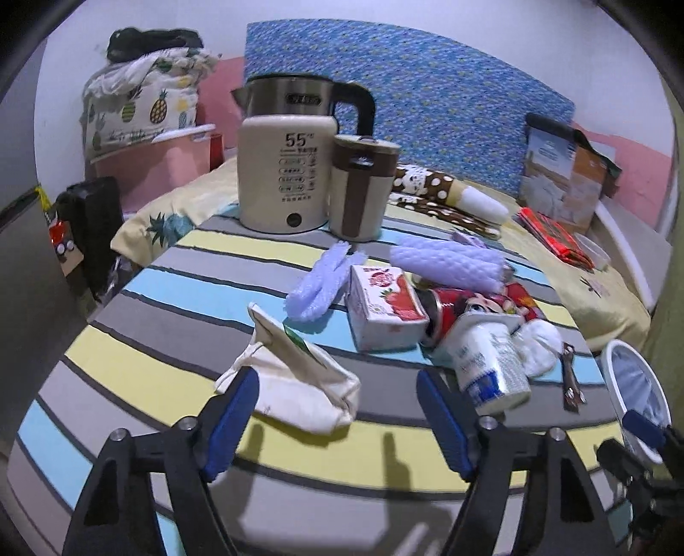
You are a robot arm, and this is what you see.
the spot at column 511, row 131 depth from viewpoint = 101 centimeters.
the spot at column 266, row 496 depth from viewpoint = 11 centimeters.
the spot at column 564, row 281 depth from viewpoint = 54 centimeters.
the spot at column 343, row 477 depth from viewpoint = 13 centimeters.
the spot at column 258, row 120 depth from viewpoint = 25 centimeters.
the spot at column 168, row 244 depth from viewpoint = 53 centimeters.
